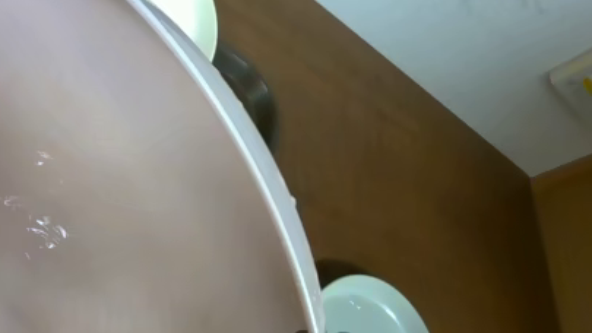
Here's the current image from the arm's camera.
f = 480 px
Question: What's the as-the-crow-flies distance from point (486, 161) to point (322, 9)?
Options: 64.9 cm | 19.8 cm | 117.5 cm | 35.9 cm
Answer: 35.9 cm

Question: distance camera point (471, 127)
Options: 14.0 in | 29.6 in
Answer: 29.6 in

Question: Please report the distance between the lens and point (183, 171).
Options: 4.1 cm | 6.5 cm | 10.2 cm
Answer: 10.2 cm

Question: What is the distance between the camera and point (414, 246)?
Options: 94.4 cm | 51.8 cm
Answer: 51.8 cm

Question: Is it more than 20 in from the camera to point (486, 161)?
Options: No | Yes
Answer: Yes

